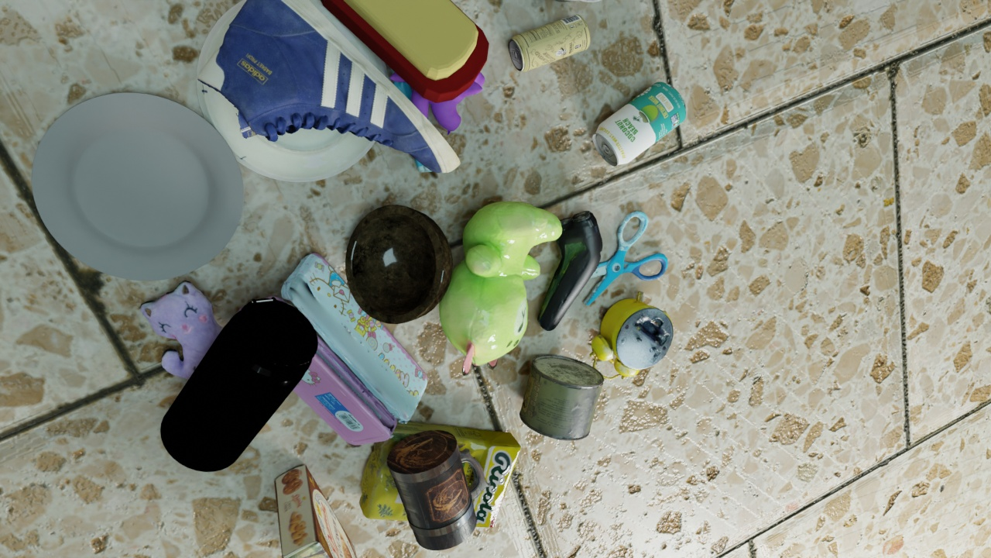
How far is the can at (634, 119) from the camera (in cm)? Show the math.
Endpoints: (599, 154), (680, 95)
True span ≈ 11.4 cm
Span in the image = sqrt((680 - 599)^2 + (154 - 95)^2) = 100 px
Focal length ≈ 710 px
Distance from the camera = focal length * true span / span in the image = 710 * 11.4 / 100 = 80.9 cm
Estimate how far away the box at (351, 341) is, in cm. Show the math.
Endpoints: (283, 282), (405, 422)
True span ≈ 20.5 cm
Span in the image = sqrt((405 - 283)^2 + (422 - 282)^2) = 186 px
Distance from the camera = focal length * true span / span in the image = 710 * 20.5 / 186 = 78.3 cm
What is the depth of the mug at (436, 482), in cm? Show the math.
Endpoints: (418, 432), (460, 543)
True span ≈ 13.6 cm
Span in the image = sqrt((460 - 418)^2 + (543 - 432)^2) = 119 px
Distance from the camera = focal length * true span / span in the image = 710 * 13.6 / 119 = 81.1 cm
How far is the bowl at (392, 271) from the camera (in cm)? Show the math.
Endpoints: (396, 205), (396, 324)
True span ≈ 12.5 cm
Span in the image = 324 - 205 = 119 px
Distance from the camera = focal length * true span / span in the image = 710 * 12.5 / 119 = 74.6 cm
